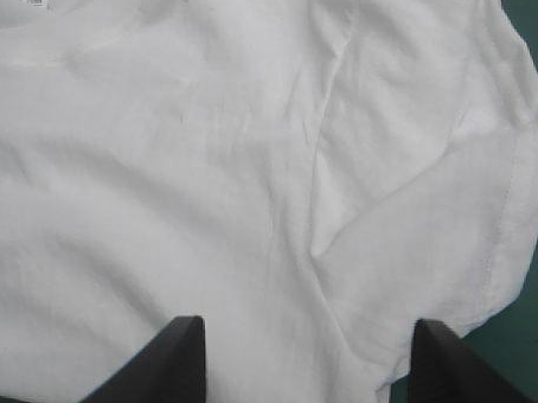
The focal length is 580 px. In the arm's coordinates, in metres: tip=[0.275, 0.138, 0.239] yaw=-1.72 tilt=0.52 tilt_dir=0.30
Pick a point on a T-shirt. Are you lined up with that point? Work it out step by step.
T-shirt: at (160, 164)
Where the gripper would land: (378, 312)
Gap right in the image ~ -0.107 m
Gap up in the image ~ 0.069 m
Image right, in the arm's axes = (cos(yaw), sin(yaw)) = (cos(-1.72), sin(-1.72)) = (-0.149, -0.989)
Image up, in the arm's axes = (-sin(yaw), cos(yaw)) = (0.989, -0.149)
Move = gap right * image right + gap up * image up = -0.107 * (-0.149, -0.989) + 0.069 * (0.989, -0.149) = (0.084, 0.096) m
New position = tip + move = (0.275, 0.138) + (0.084, 0.096) = (0.359, 0.234) m
Distance to move = sqrt(0.084**2 + 0.096**2) = 0.128 m
Lined up (within 0.02 m)? 0.128 >= 0.02, so no
